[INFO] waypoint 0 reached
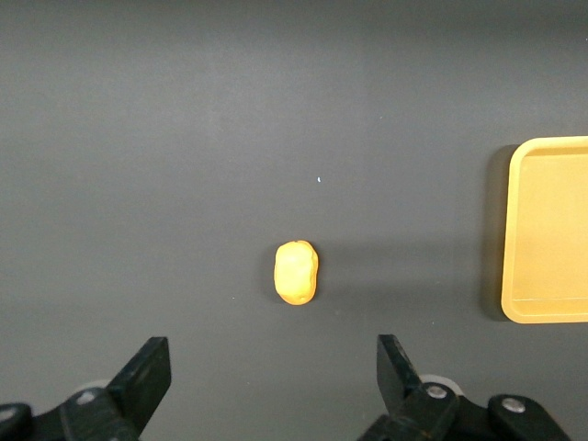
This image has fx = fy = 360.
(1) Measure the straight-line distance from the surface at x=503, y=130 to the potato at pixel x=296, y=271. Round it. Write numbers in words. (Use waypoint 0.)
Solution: Thirty-five centimetres.
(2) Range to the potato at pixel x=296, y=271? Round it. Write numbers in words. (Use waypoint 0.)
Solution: Forty-eight centimetres.
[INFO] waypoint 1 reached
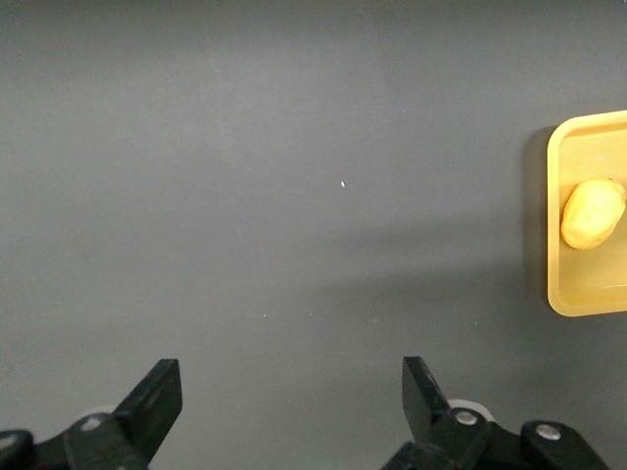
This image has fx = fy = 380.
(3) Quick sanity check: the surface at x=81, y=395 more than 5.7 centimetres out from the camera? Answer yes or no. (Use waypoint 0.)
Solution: Yes.
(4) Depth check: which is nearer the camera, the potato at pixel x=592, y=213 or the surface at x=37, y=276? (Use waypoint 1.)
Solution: The potato at pixel x=592, y=213.
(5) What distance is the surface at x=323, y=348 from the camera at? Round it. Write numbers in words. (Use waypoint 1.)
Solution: Fifty-six centimetres.
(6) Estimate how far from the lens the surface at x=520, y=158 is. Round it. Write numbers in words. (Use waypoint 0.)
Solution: Forty-seven centimetres.
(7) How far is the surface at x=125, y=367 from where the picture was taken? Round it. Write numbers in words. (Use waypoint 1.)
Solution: Fifty-eight centimetres.
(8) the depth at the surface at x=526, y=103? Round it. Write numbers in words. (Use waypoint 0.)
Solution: Forty-nine centimetres.
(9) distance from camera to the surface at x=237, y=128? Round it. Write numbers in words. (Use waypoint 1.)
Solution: Fifty centimetres.
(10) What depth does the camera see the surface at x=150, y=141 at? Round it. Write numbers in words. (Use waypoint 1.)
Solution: Fifty-one centimetres.
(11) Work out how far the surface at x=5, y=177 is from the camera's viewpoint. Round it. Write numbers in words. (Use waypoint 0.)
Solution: Fifty-two centimetres.
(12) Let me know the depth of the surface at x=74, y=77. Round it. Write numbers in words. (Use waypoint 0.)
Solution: Fifty centimetres.
